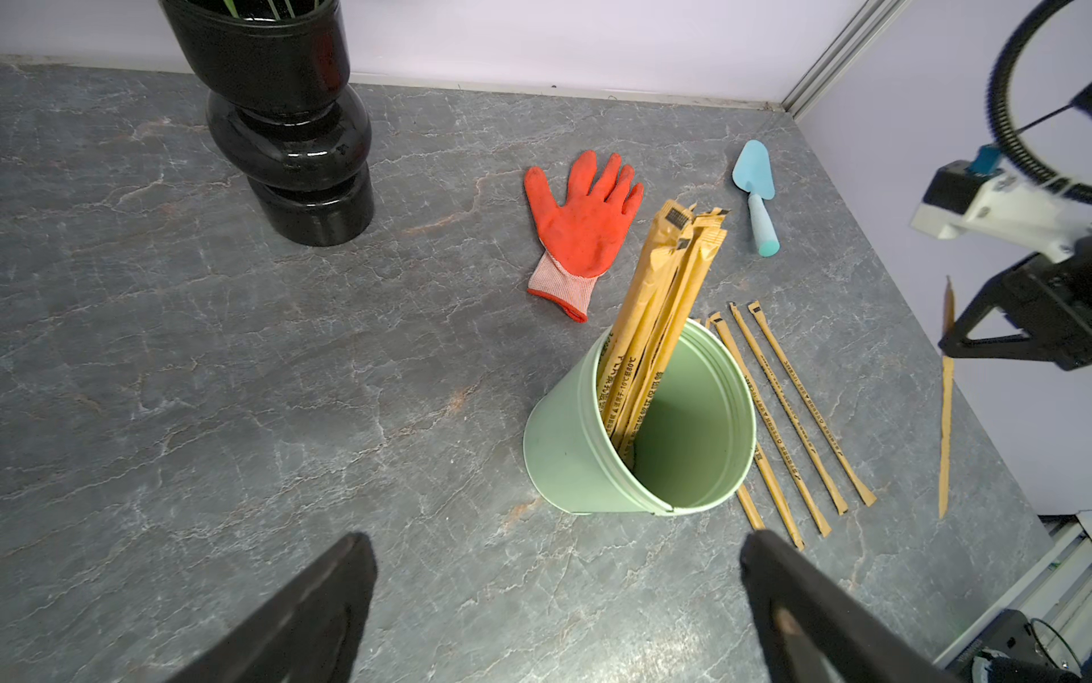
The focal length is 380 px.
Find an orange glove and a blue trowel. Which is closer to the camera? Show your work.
Orange glove: pixel (582, 218), depth ≈ 43.8 cm
Blue trowel: pixel (756, 188), depth ≈ 56.1 cm
Compare the depths: 43.8 < 56.1
Answer: orange glove
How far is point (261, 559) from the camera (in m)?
0.255
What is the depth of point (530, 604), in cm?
29.1
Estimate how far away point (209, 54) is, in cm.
20.8
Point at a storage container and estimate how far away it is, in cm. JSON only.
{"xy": [567, 449], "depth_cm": 23.0}
